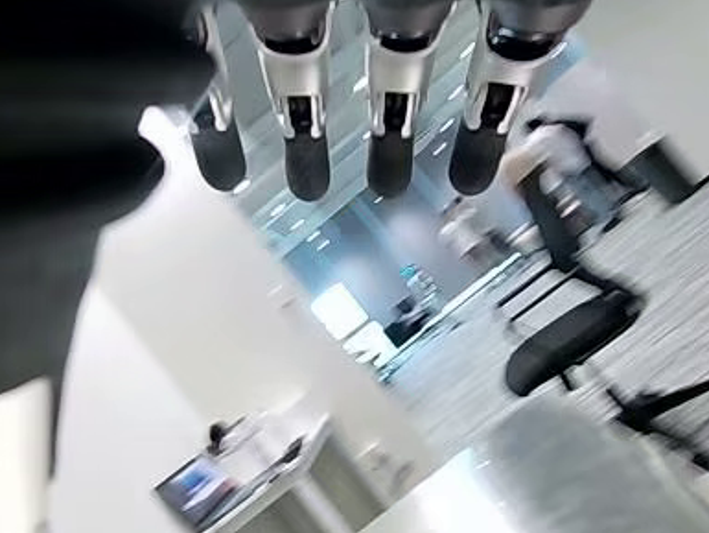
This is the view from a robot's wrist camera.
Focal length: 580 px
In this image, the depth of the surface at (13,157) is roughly 0.07 meters.
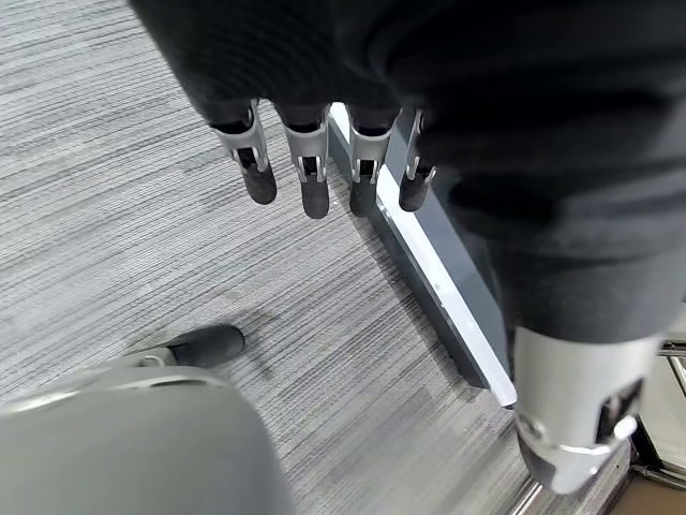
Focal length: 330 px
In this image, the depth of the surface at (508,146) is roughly 0.07 meters.
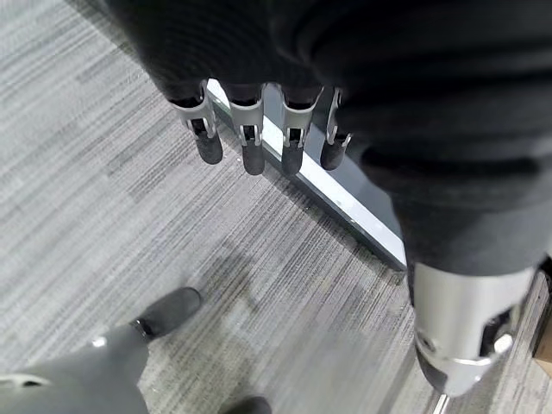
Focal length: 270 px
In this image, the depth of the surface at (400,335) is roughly 0.61 meters.
